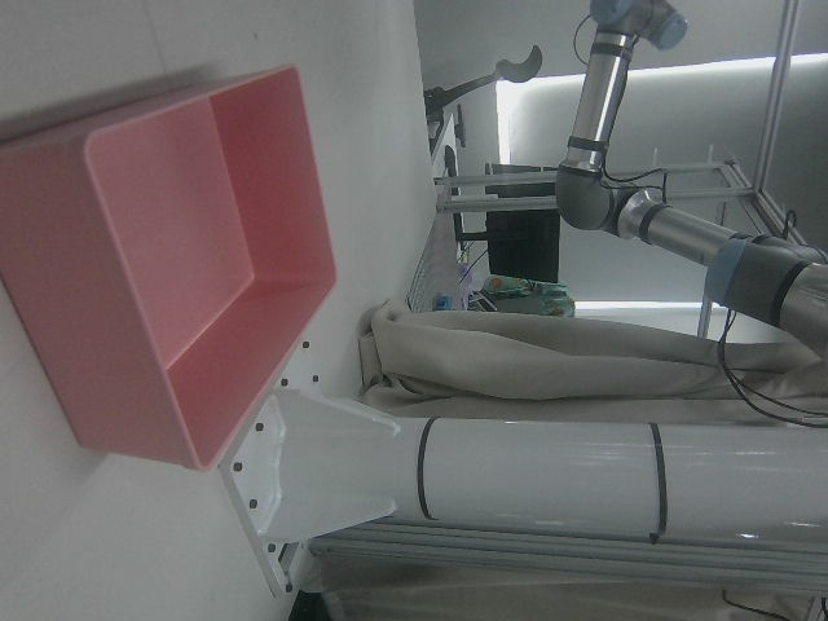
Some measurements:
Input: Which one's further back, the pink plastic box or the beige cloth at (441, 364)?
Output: Probably the beige cloth.
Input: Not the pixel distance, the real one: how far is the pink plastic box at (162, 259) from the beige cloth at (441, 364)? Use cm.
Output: Somewhere around 59.0 centimetres.
